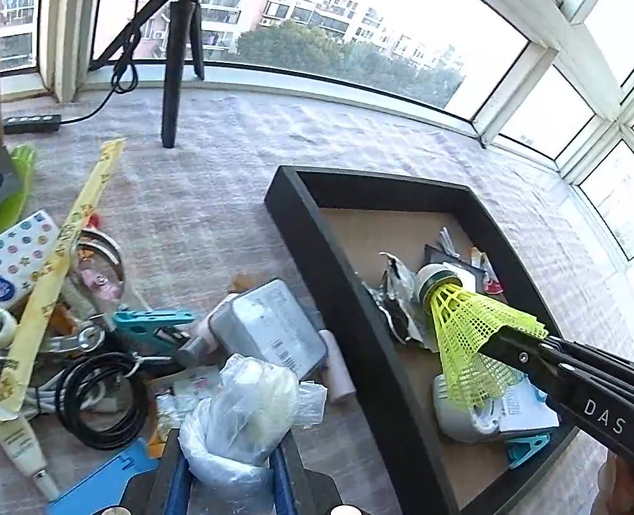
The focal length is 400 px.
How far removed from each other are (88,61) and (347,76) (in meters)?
0.418

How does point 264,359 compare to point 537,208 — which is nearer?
point 264,359

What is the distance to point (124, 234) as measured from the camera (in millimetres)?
282

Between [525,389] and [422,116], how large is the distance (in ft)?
1.904

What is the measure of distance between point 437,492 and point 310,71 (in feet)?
1.946

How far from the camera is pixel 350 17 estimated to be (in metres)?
0.540

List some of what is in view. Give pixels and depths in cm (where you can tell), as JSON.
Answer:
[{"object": "tripod", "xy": [173, 62], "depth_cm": 33.1}, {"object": "black tray", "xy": [302, 222], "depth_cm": 33.0}, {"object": "crumpled clear plastic bag", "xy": [245, 408]}, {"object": "shuttlecock", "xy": [469, 332], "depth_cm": 19.7}]

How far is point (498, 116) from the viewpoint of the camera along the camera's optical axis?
814 millimetres

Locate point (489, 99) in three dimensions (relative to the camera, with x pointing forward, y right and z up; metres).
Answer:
(0.819, 0.416, 0.381)

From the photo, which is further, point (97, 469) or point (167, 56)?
point (167, 56)

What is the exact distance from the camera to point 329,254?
30.9 centimetres

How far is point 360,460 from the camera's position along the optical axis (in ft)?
0.830

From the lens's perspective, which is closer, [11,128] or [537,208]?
[11,128]

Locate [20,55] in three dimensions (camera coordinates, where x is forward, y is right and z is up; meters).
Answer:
(0.319, -0.311, 0.259)

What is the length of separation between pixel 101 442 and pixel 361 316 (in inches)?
7.66

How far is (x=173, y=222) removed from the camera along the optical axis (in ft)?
1.021

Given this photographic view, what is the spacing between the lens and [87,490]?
0.156m

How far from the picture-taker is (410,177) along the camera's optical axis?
455mm
